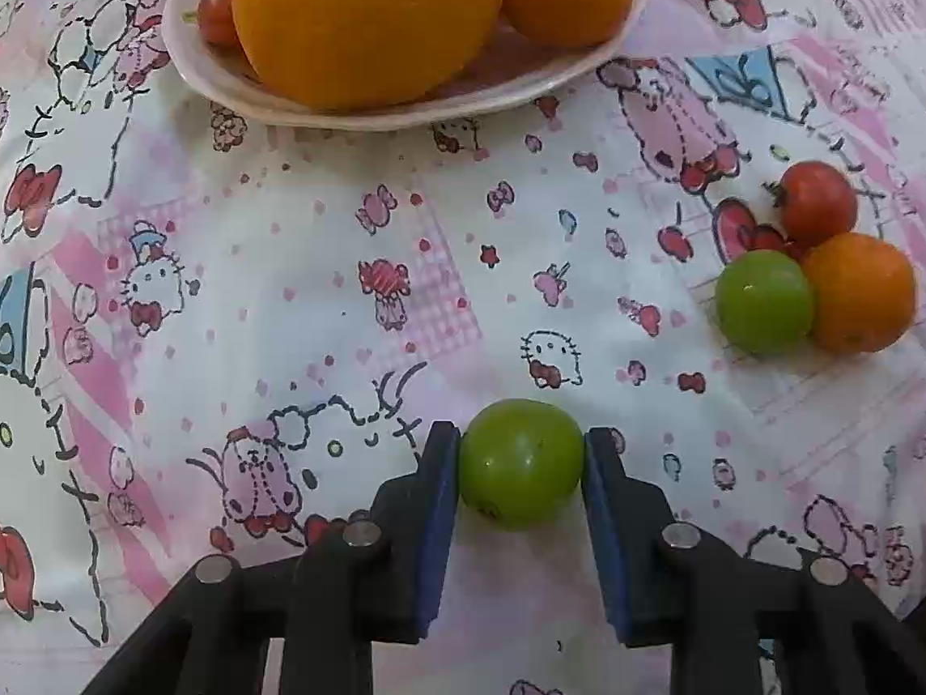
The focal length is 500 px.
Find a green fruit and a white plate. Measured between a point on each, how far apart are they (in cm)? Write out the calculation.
Green fruit: pixel (522, 450), depth ~ 11.1 cm
White plate: pixel (513, 70), depth ~ 14.8 cm
Offset across the image ~ 11.0 cm
Depth offset = 14.8 - 11.1 = 3.7 cm
Total distance = sqrt(offset across the image**2 + depth offset**2) = sqrt(11.0**2 + 3.7**2) = 11.6 cm
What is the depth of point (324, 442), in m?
0.129
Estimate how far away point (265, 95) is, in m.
0.133
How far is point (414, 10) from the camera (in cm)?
10.6
